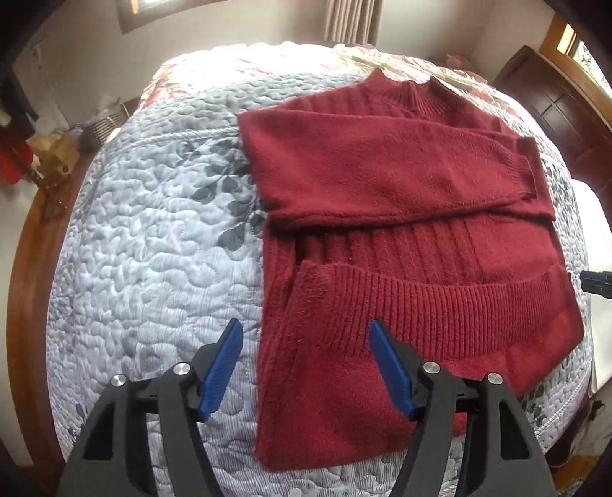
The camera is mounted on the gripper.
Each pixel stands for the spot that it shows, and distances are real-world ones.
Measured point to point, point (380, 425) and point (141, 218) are 30 centimetres apart.
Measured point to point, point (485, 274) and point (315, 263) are 18 centimetres apart.
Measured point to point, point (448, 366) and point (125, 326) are 28 centimetres apart.
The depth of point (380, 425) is 14 centimetres.
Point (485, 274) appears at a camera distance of 19 centimetres.
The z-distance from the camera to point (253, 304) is 19 centimetres.
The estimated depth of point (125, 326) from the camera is 15 centimetres.
